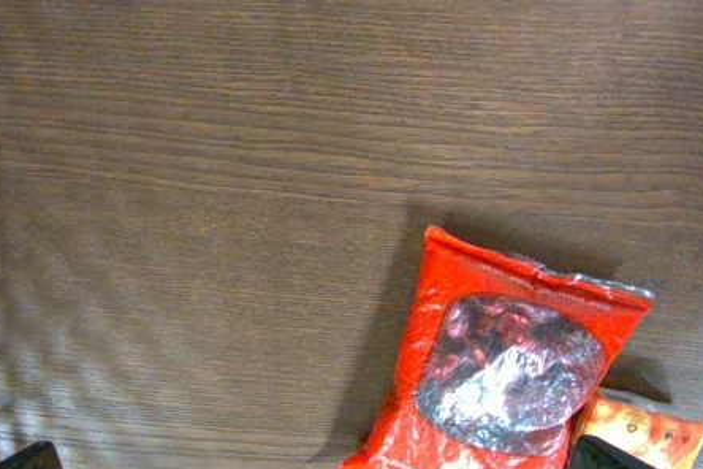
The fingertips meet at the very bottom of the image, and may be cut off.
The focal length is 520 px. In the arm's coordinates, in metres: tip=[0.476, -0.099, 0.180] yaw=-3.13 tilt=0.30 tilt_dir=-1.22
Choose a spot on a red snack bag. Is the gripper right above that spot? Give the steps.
Red snack bag: at (520, 330)
Where the gripper would land: (354, 288)
Gap right in the picture ≈ 0.081 m
Gap up in the picture ≈ -0.012 m
Picture right, in the arm's axes = (cos(yaw), sin(yaw)) = (cos(-3.13), sin(-3.13)) = (-1.000, -0.012)
Picture up, in the arm's axes = (-sin(yaw), cos(yaw)) = (0.012, -1.000)
Move = gap right · picture right + gap up · picture up = 0.081 · (-1.000, -0.012) + (-0.012) · (0.012, -1.000) = (-0.081, 0.011) m
Target = tip + move = (0.476, -0.099) + (-0.081, 0.011) = (0.395, -0.088) m
Distance to move = √((-0.081)² + 0.011²) = 0.082 m
Lined up (within 0.02 m)? 0.082 ≥ 0.02, so no
